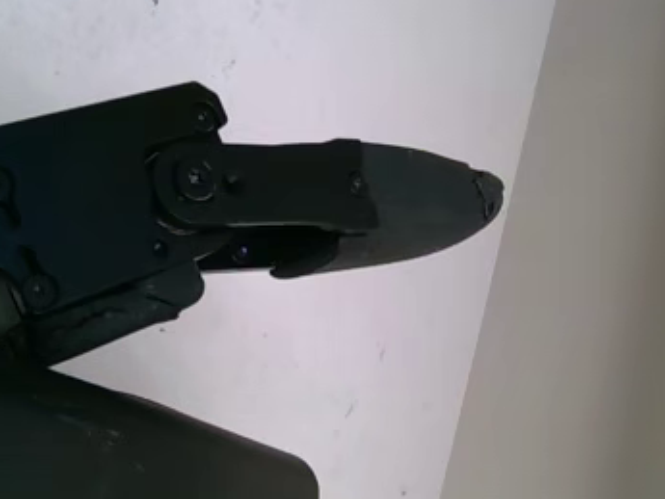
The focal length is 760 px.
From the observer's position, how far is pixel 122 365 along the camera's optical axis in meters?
0.299

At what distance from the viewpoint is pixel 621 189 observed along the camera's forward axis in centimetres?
73.3

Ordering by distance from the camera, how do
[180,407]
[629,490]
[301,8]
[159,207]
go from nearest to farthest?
1. [159,207]
2. [180,407]
3. [301,8]
4. [629,490]

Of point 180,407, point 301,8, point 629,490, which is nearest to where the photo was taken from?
point 180,407

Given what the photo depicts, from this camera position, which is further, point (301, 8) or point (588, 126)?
point (588, 126)

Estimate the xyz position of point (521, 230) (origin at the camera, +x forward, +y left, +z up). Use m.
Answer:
(0.727, -0.174, 0.017)

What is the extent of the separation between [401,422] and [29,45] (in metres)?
0.396

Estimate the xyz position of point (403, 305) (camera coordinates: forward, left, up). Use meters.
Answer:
(0.541, -0.049, -0.040)

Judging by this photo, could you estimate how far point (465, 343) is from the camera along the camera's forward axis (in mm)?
668

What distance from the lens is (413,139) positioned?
533mm

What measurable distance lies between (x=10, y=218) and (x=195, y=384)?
0.898 ft

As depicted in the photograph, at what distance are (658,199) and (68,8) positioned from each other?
609 millimetres

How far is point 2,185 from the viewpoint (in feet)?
0.256

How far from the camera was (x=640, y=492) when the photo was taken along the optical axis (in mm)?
643

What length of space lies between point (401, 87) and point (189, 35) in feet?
0.714

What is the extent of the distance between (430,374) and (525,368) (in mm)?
125

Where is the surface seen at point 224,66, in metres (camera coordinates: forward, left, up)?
(0.343, 0.049, 0.083)

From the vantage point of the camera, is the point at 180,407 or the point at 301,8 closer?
the point at 180,407

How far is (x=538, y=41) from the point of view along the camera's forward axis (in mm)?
768

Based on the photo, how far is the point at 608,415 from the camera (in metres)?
0.667

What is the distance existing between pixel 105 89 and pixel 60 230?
21.3 cm

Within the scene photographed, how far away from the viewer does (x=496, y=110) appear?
26.75 inches

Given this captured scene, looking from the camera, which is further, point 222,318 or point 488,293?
point 488,293
